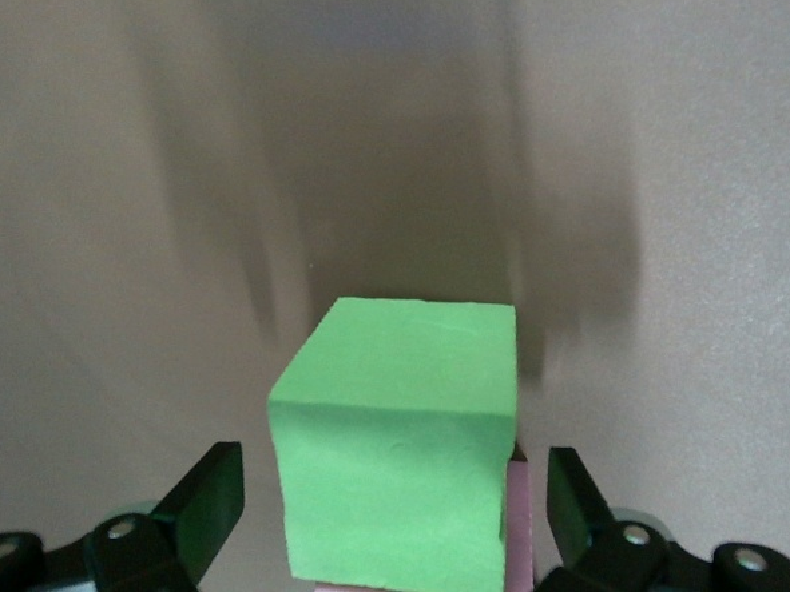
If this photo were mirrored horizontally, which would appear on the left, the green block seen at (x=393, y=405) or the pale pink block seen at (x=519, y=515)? the pale pink block
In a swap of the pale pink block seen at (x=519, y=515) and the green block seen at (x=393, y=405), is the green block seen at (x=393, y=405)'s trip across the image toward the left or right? right
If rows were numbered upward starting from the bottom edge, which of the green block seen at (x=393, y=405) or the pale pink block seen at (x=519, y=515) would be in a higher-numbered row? the green block
